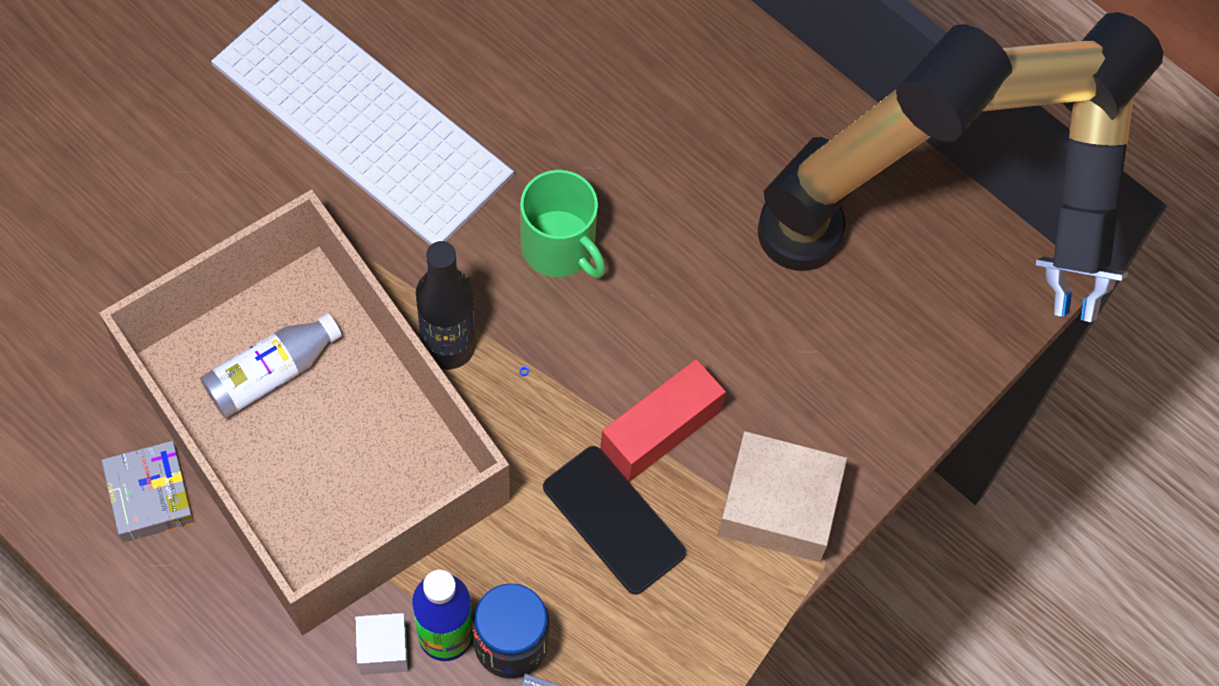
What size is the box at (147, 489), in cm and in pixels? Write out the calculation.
Real span: about 9.3 cm
Edge pixels: (137, 450), (158, 533)
Span in pixels = sqrt((158 - 137)^2 + (533 - 450)^2) = 86 px
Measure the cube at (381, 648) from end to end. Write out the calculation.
Real span: about 5.8 cm
Edge pixels: (380, 615), (383, 672)
Span in pixels = sqrt((383 - 380)^2 + (672 - 615)^2) = 57 px
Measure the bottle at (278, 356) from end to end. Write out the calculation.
Real span: about 15.7 cm
Edge pixels: (210, 398), (335, 323)
Span in pixels = sqrt((335 - 210)^2 + (398 - 323)^2) = 146 px
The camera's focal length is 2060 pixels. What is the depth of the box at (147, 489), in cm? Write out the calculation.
Distance from the camera = focal length * real span / span in pixels = 2060 * 9.3 / 86 = 222.8 cm
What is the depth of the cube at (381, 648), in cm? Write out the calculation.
Distance from the camera = focal length * real span / span in pixels = 2060 * 5.8 / 57 = 209.6 cm
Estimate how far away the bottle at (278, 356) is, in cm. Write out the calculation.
Distance from the camera = focal length * real span / span in pixels = 2060 * 15.7 / 146 = 221.5 cm
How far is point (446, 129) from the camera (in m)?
2.37
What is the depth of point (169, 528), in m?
2.18
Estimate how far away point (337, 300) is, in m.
2.29
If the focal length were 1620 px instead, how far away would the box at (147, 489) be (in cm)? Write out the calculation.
Distance from the camera = focal length * real span / span in pixels = 1620 * 9.3 / 86 = 175.2 cm
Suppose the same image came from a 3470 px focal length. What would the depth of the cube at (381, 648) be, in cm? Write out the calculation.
Distance from the camera = focal length * real span / span in pixels = 3470 * 5.8 / 57 = 353.1 cm
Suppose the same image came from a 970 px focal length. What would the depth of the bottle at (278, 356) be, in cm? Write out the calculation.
Distance from the camera = focal length * real span / span in pixels = 970 * 15.7 / 146 = 104.3 cm
